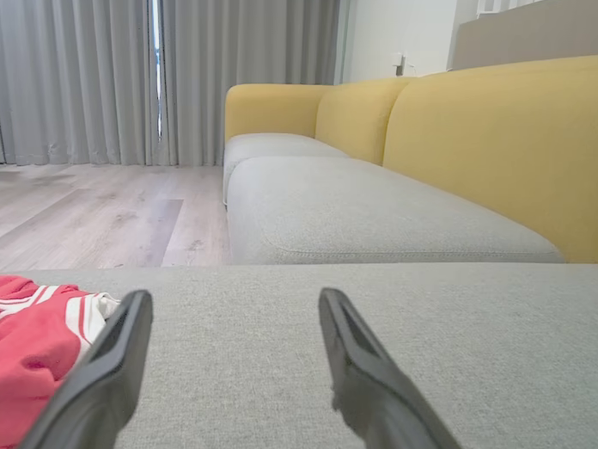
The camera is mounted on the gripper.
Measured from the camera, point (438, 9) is 6.8 feet away.
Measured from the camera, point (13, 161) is 11.1 feet away.
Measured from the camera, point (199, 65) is 11.6 feet away.
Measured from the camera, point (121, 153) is 11.8 feet away.
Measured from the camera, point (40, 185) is 8.7 feet away.
